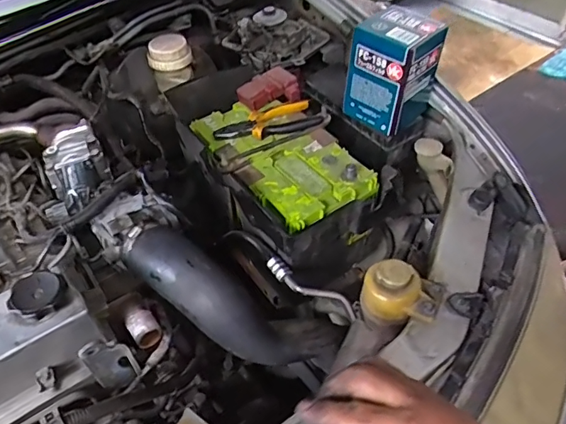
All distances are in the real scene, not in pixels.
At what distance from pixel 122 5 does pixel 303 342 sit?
679 millimetres

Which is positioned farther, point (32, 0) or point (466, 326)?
point (32, 0)

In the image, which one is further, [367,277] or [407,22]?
[407,22]

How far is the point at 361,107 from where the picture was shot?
0.774m

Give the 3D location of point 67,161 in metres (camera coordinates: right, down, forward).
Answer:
(-0.327, -0.077, 0.721)

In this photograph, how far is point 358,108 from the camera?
78.1cm

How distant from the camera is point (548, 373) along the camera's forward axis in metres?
0.700

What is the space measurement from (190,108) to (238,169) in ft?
0.538

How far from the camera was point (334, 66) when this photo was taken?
3.085 feet

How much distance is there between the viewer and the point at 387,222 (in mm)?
932

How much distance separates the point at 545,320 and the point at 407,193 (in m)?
0.331

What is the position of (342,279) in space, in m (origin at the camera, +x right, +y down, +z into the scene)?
(0.109, 0.123, 0.882)

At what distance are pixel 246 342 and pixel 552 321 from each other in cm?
46.1

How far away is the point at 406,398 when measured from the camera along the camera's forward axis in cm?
34.8

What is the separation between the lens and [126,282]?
76.2cm

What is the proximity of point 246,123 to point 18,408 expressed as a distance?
504mm

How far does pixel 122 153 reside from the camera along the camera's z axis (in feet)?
2.834

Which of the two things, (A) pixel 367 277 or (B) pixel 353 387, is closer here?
(B) pixel 353 387

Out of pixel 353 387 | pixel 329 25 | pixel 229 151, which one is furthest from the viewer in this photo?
pixel 329 25

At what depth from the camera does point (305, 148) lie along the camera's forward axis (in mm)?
760

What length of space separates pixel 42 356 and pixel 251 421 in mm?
440

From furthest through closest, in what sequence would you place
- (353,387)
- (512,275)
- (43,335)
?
(512,275) → (43,335) → (353,387)

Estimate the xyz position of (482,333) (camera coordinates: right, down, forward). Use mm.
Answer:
(252, 155, 615)
